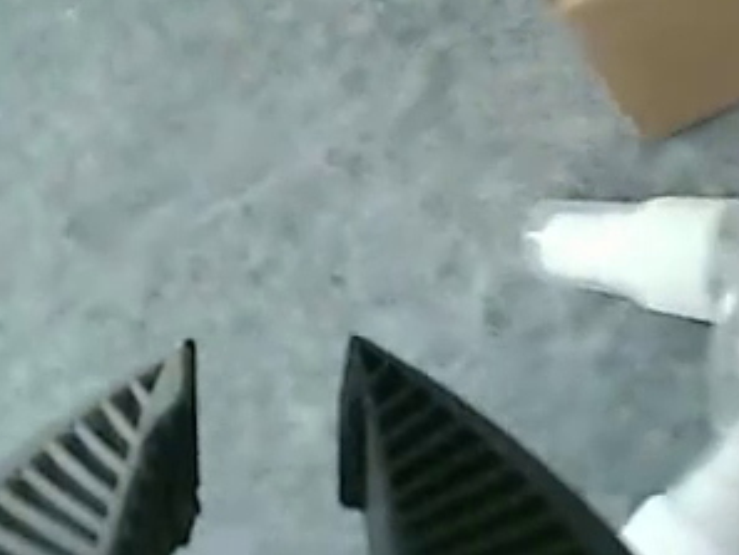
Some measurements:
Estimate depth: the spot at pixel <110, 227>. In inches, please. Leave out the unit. 13.0
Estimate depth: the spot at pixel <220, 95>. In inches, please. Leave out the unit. 12.7
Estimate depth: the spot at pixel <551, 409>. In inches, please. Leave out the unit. 9.4
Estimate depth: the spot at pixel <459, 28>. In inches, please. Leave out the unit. 11.2
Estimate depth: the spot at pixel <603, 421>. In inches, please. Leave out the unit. 9.2
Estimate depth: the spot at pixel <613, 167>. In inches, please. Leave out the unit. 9.8
